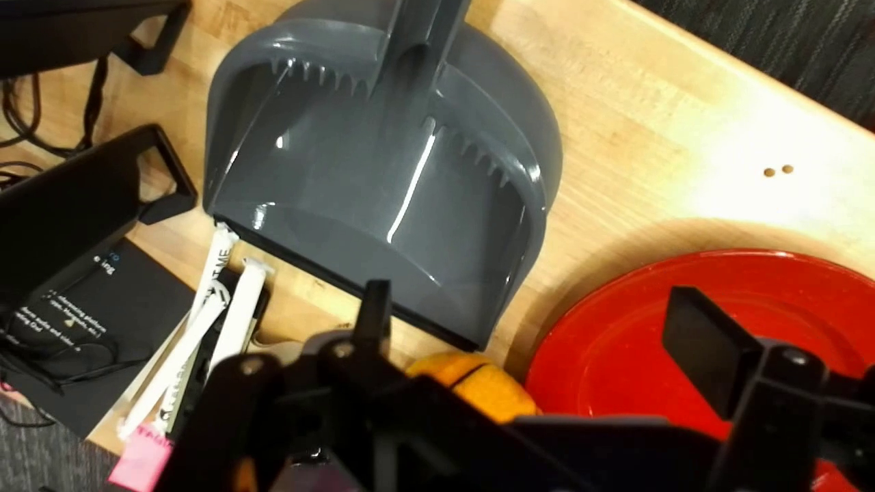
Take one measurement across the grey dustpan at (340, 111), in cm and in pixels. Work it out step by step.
Real span ≈ 18.6 cm
Edge pixels: (228, 55), (545, 215)
Span in pixels = √((545 − 228)² + (215 − 55)²) = 355 px
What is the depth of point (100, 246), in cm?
31.5
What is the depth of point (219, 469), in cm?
7.9
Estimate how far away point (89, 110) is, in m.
0.353
